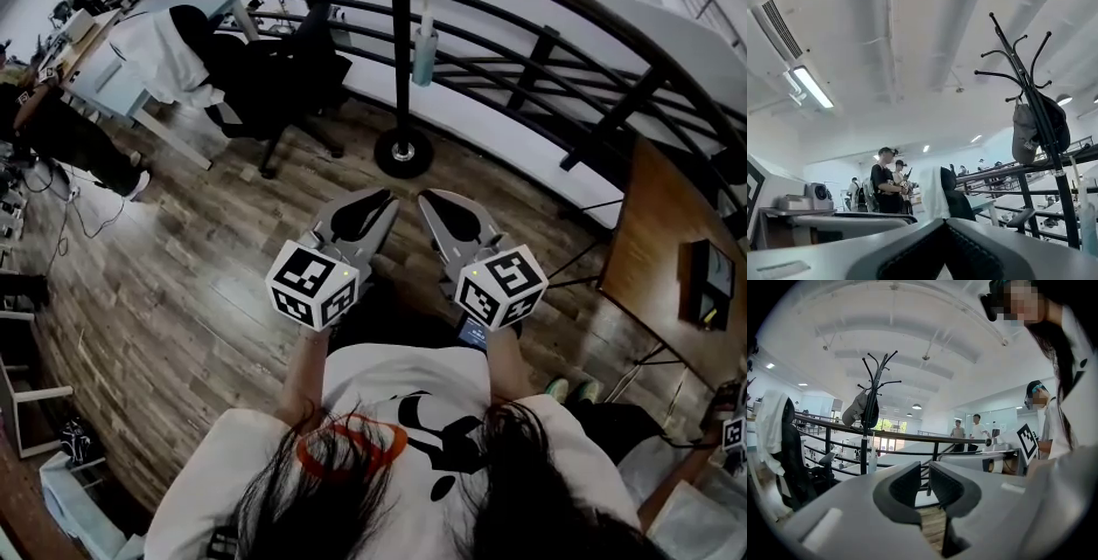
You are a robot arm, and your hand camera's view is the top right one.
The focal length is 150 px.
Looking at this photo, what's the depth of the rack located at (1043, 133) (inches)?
19.7

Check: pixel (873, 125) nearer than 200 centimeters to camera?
no

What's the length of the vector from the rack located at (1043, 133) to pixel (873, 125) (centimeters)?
409.9

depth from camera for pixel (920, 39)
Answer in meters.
2.611

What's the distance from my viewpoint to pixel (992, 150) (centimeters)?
514.8

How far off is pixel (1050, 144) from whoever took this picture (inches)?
18.8

